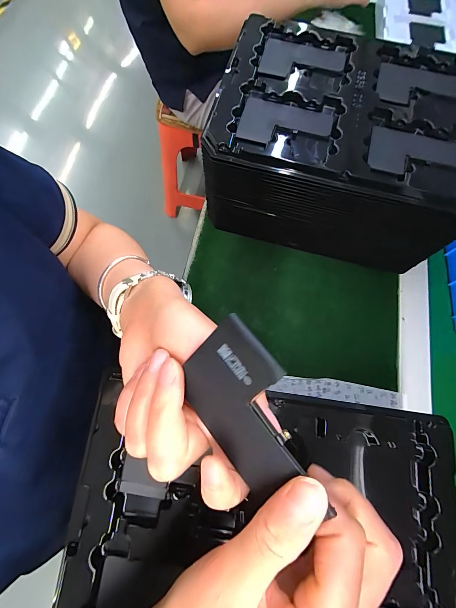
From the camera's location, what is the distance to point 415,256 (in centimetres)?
35.5

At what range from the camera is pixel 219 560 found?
5.14 inches

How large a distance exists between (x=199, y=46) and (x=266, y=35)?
12.41 inches

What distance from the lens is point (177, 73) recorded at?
701 mm

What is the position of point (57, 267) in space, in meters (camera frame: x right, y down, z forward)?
(-0.163, -0.037, 0.278)

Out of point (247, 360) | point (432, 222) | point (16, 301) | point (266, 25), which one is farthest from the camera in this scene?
point (266, 25)

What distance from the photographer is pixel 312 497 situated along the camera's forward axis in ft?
0.405

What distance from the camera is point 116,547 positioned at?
0.234m

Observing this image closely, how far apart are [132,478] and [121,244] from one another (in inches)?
8.96

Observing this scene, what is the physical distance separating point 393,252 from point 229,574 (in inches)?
14.29

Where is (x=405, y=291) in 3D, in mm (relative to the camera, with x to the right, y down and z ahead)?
(248, -20, 393)

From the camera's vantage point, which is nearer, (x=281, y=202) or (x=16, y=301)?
(x=16, y=301)

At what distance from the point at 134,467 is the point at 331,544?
16.8 centimetres

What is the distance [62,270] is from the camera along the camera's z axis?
287mm

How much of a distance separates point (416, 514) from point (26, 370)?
12.75 inches

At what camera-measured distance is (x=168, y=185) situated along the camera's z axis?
3.659ft

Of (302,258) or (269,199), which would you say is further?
(302,258)

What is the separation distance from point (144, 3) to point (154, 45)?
8.6 cm

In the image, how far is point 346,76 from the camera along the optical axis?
30.8cm

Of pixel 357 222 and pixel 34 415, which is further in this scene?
pixel 357 222

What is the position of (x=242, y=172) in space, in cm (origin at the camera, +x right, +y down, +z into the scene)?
(1.7, -14.2, 30.0)

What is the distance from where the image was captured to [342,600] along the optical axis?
0.383 feet

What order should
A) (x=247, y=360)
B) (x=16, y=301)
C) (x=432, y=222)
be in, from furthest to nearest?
(x=432, y=222), (x=16, y=301), (x=247, y=360)
